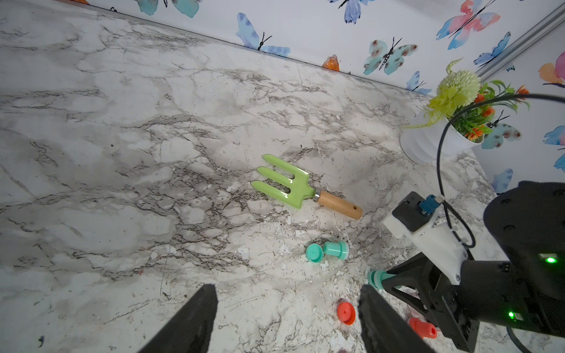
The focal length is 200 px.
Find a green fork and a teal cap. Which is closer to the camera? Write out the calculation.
Green fork: at (303, 191), depth ≈ 33.6 cm
Teal cap: at (315, 253), depth ≈ 30.4 cm
Depths: 30.4 < 33.6
Closer: teal cap
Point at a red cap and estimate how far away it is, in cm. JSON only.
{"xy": [346, 310], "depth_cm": 28.9}
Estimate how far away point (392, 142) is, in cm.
49.3
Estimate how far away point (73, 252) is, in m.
0.21
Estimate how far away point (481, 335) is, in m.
0.36
